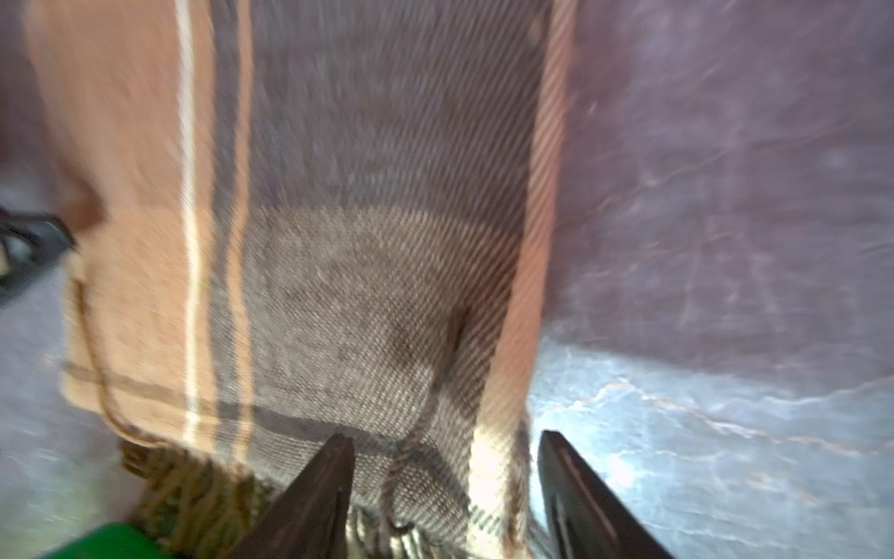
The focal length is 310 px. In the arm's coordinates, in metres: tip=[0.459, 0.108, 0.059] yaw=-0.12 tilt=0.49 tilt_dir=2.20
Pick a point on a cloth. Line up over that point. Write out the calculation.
Cloth: pixel (312, 154)
Spot straight below the gripper: (480, 388)
Offset right in the image ≈ -0.054 m
Offset up in the image ≈ 0.088 m
Image right, in the arm's axes = (cos(yaw), sin(yaw)) = (cos(-0.12), sin(-0.12)) = (0.993, -0.120)
Image up, in the arm's axes = (-sin(yaw), cos(yaw)) = (0.120, 0.993)
Move = offset right · image right + offset up · image up = -0.054 · (0.993, -0.120) + 0.088 · (0.120, 0.993) = (-0.043, 0.094) m
Target = tip + move = (0.459, 0.108) + (-0.043, 0.094) = (0.416, 0.202) m
Distance to move = √((-0.043)² + 0.094²) = 0.103 m
Lined up before the move (within 0.02 m)? 0.103 ≥ 0.02, so no
